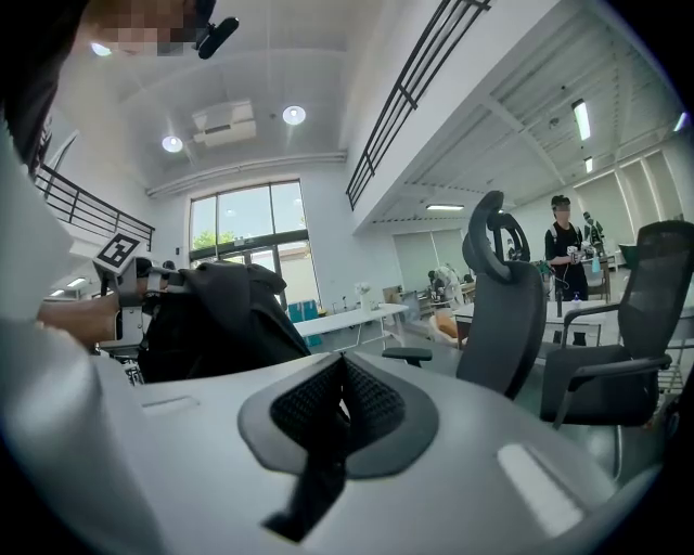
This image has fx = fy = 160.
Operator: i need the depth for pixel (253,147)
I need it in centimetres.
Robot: Estimated at 334.2 centimetres.
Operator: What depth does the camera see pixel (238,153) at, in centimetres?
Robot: I'd say 326.1 centimetres.
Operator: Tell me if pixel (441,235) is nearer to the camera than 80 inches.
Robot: no
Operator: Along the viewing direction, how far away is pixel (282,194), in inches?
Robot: 166.3 inches from the camera.
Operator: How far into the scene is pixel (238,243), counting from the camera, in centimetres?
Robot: It's about 386.7 centimetres away.
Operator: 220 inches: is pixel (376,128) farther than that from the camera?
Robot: no
